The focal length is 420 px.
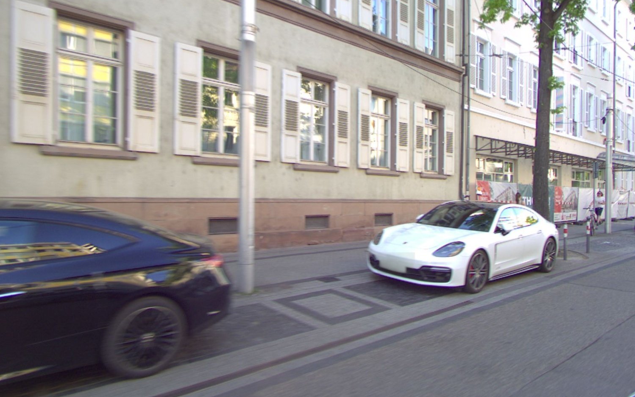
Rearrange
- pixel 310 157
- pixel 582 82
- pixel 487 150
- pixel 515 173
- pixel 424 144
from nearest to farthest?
pixel 310 157, pixel 424 144, pixel 487 150, pixel 515 173, pixel 582 82

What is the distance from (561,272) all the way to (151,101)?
29.6 ft

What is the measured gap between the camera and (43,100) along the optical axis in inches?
285

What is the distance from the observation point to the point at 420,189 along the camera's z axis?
49.0ft

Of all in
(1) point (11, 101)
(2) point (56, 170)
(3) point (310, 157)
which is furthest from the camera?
(3) point (310, 157)

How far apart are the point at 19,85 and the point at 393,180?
10388 millimetres

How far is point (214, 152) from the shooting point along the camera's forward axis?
976 centimetres

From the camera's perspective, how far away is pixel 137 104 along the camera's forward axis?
8.33 meters

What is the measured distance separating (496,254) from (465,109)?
10646mm

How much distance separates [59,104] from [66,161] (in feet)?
4.30

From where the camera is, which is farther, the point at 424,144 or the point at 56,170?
the point at 424,144

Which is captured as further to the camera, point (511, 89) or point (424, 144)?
point (511, 89)

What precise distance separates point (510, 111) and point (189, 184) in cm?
1592

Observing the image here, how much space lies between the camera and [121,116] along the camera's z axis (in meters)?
8.32

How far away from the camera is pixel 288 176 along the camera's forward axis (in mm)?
10993

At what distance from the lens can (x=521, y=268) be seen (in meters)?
8.18

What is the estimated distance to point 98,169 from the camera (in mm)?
7900

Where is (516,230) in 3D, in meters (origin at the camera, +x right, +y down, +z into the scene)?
(3.67, 0.57, 7.96)

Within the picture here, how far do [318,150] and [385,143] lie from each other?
293cm

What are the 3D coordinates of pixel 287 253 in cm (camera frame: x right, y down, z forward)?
(-71, 123, 977)

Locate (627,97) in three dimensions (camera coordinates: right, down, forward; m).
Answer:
(23.00, -7.21, 32.21)

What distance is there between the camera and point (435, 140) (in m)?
15.9

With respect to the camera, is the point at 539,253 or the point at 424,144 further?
the point at 424,144
